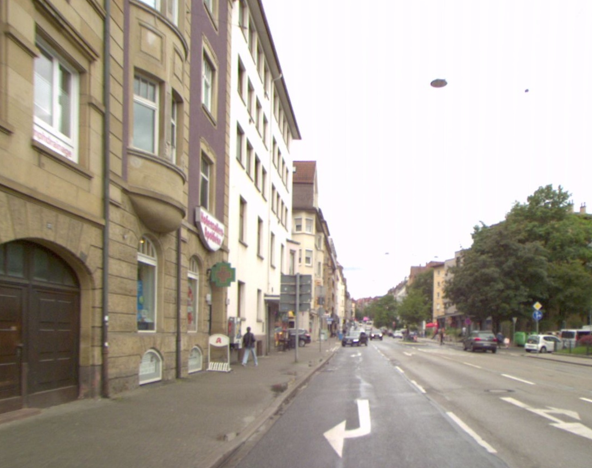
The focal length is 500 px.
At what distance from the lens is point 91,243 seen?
10137mm

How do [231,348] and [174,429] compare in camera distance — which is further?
[231,348]

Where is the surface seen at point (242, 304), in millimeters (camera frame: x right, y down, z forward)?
(-2281, 3209, 22693)

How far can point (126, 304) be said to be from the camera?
11420 millimetres

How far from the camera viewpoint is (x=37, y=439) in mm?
7039

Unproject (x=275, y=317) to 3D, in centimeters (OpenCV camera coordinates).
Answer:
(-109, 501, 2952)

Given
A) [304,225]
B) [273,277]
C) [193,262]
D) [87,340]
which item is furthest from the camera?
[304,225]

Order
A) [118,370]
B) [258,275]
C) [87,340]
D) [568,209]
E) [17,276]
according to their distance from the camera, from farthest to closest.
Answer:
[568,209] → [258,275] → [118,370] → [87,340] → [17,276]

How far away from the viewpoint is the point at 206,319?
1693 cm

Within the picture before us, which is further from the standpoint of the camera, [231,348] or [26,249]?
[231,348]

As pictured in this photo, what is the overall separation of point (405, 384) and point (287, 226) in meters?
23.1

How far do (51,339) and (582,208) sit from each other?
79696 millimetres

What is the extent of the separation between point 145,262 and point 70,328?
3.41 m

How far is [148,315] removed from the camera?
13430 millimetres

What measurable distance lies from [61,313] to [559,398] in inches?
416

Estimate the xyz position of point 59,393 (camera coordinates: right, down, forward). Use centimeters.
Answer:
(-426, 294, 927)

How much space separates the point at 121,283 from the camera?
1126 centimetres

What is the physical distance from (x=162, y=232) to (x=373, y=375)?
29.0 feet

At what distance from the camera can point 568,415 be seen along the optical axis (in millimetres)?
8254

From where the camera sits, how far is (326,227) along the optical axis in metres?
73.2

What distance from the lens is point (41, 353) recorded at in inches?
349

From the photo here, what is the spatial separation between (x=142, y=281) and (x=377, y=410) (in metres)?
7.16

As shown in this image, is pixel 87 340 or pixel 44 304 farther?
pixel 87 340
